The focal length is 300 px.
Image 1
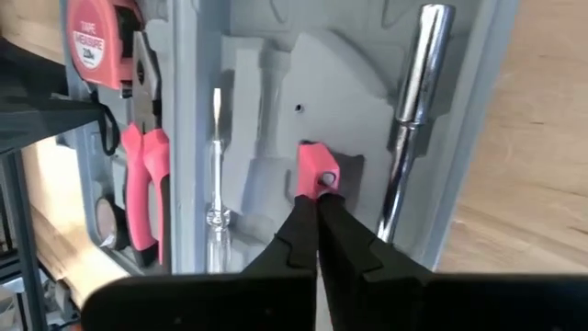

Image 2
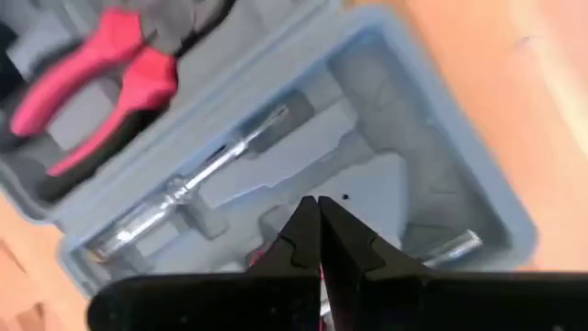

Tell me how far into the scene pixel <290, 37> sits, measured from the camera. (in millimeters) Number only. 134
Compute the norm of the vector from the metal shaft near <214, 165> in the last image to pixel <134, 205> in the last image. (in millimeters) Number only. 55
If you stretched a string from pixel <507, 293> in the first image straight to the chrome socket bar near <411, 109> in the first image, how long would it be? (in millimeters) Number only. 74
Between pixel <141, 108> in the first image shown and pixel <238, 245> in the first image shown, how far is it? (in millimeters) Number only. 108
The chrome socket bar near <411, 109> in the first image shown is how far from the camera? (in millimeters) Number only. 100
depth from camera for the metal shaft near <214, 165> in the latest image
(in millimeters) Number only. 158
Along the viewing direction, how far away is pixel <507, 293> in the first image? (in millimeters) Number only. 36
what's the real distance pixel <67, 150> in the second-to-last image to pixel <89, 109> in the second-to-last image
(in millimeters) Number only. 133
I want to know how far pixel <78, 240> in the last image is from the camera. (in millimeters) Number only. 177
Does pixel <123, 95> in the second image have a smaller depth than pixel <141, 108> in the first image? yes
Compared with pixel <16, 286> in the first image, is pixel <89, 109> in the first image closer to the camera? yes
